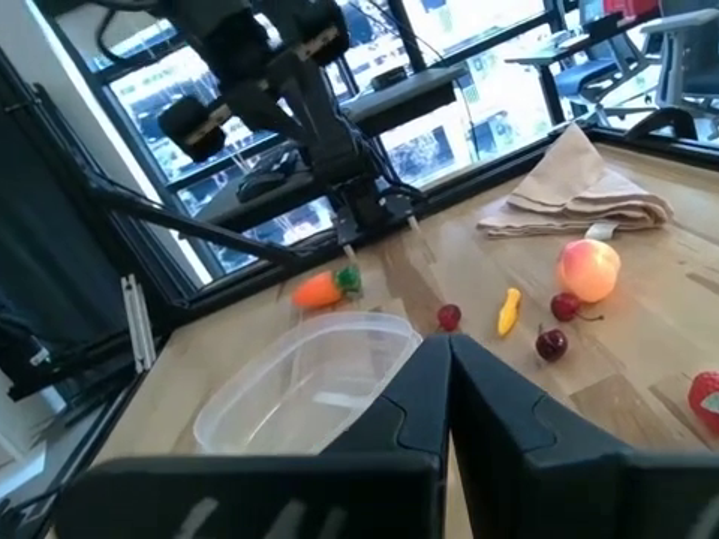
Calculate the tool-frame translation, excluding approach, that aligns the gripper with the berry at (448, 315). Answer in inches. right by 1.2, down by 5.4
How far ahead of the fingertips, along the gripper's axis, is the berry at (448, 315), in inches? 12.1
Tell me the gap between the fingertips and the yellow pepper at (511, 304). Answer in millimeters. 329
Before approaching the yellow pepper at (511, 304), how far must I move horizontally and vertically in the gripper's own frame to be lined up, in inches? right by 3.3, down by 4.8
